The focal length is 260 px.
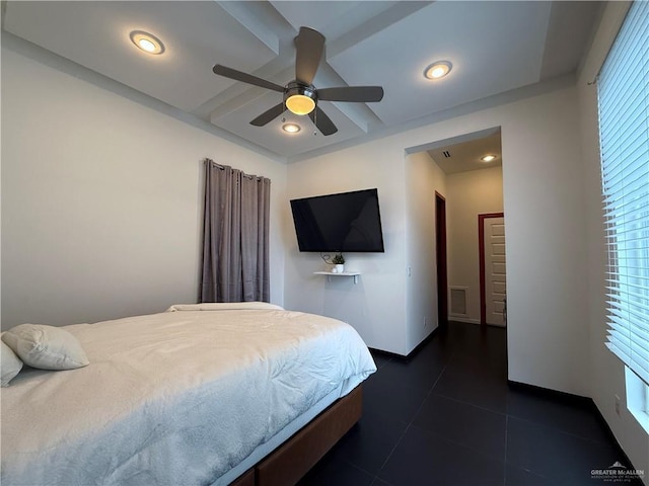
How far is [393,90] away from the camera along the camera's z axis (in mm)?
2340

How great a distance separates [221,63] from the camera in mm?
2002

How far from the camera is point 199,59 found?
196cm

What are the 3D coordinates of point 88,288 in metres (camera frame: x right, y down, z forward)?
(-2.03, 0.39, 2.23)

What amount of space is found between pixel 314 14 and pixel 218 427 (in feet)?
7.56

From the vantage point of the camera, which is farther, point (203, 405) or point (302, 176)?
point (302, 176)

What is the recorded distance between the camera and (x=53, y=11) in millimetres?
1583

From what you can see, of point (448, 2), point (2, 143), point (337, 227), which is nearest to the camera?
point (448, 2)

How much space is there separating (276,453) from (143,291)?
2.08 meters

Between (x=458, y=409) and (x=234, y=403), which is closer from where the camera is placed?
(x=234, y=403)

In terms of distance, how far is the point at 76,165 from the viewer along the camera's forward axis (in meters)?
2.19

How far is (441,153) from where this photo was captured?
13.0ft

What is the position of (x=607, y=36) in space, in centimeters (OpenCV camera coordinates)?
(172, -125, 157)

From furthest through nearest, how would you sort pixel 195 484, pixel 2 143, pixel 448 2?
pixel 2 143 > pixel 448 2 > pixel 195 484

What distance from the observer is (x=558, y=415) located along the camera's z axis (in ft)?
6.55

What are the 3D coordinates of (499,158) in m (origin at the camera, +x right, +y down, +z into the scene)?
(2.81, -1.36, 4.15)

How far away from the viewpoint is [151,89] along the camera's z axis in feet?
7.69

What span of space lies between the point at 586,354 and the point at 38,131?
4722mm

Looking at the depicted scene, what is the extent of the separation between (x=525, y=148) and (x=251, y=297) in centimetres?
335

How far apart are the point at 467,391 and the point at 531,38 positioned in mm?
2799

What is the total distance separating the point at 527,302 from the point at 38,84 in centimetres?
448

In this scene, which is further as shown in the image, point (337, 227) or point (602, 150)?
point (337, 227)

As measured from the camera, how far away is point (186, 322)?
1872mm
